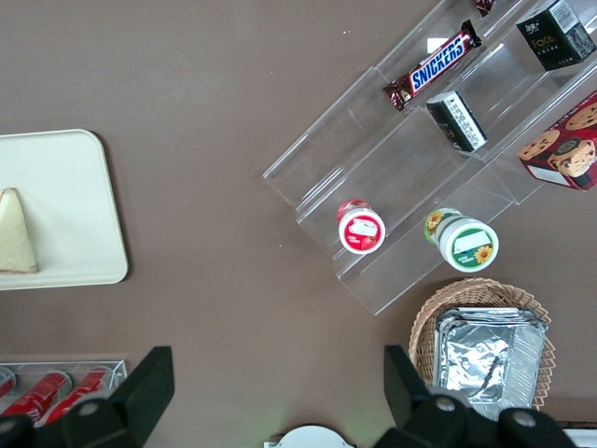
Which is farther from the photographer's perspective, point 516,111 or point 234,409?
point 234,409

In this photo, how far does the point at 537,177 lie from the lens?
45.0cm

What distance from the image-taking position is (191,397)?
711 mm

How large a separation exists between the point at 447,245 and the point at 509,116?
298 millimetres

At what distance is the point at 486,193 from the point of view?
56.5cm

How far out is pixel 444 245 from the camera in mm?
387

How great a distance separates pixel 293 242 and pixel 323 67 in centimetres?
27.6

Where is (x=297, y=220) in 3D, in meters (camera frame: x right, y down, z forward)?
(-0.012, -0.001, 0.607)

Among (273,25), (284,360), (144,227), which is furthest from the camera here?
(284,360)

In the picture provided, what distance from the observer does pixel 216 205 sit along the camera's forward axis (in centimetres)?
60.6

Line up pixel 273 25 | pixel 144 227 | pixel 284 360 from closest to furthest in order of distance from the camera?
pixel 273 25, pixel 144 227, pixel 284 360

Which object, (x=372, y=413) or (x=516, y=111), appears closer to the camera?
(x=516, y=111)

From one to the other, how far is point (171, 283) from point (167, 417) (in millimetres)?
287

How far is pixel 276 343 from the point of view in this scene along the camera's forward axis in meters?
0.673

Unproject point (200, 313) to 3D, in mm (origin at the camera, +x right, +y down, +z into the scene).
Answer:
(-186, 164, 660)

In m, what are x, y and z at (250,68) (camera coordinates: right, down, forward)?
(-0.079, -0.225, 0.547)

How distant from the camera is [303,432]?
2.329 feet

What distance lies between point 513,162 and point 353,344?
398 millimetres

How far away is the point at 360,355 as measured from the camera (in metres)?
0.675

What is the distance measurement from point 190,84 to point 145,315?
404 mm

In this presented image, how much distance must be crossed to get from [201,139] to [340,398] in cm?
52.9

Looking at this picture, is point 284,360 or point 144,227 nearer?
point 144,227

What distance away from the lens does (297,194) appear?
0.597m
